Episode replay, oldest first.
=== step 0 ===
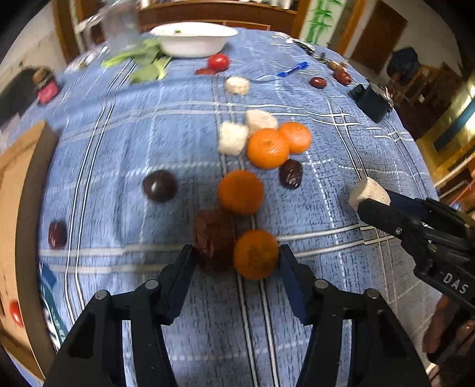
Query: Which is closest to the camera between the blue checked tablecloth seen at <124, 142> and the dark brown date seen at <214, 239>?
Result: the dark brown date
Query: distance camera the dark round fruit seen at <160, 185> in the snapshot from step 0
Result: around 12.6 cm
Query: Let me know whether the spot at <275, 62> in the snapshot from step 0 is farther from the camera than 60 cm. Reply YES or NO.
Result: NO
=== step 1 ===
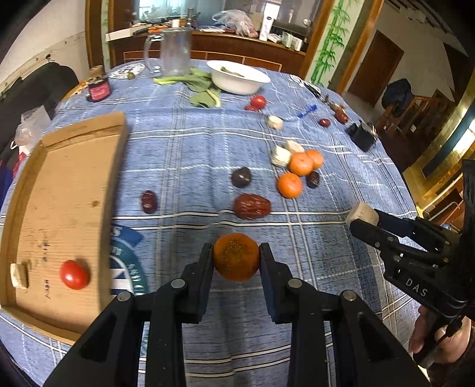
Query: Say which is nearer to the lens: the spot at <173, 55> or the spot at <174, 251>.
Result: the spot at <174, 251>
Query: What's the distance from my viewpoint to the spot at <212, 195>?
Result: around 21.6 cm
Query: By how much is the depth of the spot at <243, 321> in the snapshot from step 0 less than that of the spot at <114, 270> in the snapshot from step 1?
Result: 3.7 cm
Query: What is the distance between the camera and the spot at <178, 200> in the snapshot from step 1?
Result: around 20.4 cm
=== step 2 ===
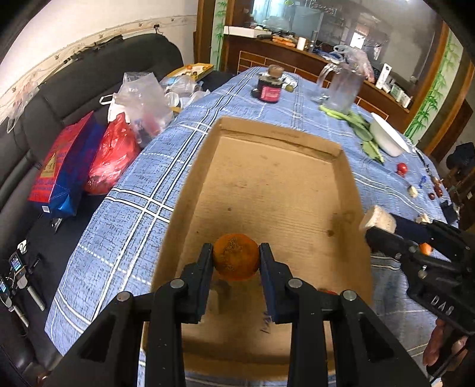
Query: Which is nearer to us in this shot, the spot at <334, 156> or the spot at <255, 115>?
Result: the spot at <334, 156>
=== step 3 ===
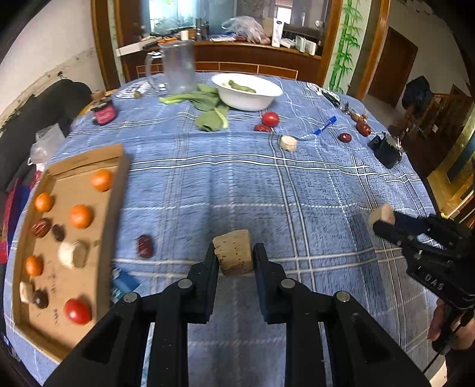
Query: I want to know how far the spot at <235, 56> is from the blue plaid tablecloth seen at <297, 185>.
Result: around 82.4 cm
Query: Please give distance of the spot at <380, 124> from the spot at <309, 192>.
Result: around 44.1 cm
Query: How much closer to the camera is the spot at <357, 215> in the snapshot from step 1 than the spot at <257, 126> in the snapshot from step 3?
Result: 15.0 cm
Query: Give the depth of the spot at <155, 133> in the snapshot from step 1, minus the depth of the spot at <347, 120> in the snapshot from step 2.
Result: -12.2 cm
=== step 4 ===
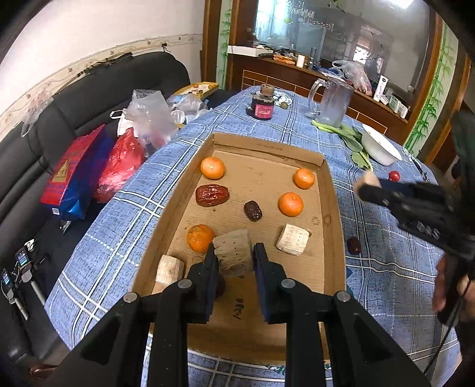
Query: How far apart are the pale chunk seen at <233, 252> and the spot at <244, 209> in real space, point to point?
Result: around 13.0 cm
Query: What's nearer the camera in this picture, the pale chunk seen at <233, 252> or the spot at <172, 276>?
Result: the pale chunk seen at <233, 252>
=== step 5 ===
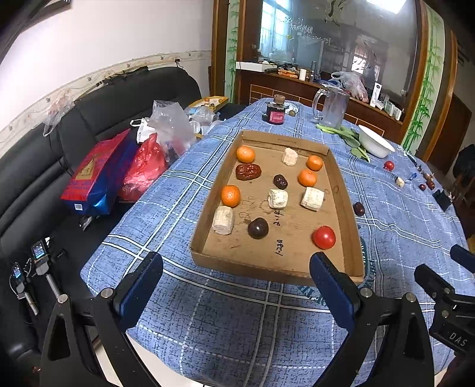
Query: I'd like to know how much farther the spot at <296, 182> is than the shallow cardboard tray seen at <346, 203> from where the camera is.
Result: around 6.3 cm
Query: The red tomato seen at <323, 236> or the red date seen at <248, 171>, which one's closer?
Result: the red tomato
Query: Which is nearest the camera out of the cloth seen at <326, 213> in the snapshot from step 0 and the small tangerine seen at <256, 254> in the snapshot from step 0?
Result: the small tangerine
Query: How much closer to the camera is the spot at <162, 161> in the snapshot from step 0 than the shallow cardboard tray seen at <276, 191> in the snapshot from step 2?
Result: 8.1 cm
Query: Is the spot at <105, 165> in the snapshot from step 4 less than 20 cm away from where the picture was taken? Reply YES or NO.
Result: NO
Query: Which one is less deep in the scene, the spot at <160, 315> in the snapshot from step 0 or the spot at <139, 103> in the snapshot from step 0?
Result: the spot at <160, 315> in the snapshot from step 0
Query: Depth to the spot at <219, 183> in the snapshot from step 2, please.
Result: around 22.7 cm
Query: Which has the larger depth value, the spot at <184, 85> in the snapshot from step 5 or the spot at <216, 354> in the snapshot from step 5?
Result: the spot at <184, 85> in the snapshot from step 5
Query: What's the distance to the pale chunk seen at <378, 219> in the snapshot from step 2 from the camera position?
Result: around 12.4 cm
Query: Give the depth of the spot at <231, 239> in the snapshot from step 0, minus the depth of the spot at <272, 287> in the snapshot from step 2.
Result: 4.0 cm
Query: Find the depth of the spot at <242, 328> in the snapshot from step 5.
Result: around 15.1 cm
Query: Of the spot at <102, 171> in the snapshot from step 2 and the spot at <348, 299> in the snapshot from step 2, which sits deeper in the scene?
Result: the spot at <102, 171> in the snapshot from step 2
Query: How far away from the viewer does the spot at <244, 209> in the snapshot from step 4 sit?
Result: around 23.5 cm
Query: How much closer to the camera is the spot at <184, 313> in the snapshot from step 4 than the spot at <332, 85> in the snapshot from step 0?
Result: 19.5 cm
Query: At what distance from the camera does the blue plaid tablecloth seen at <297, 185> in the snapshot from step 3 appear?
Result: around 24.7 cm
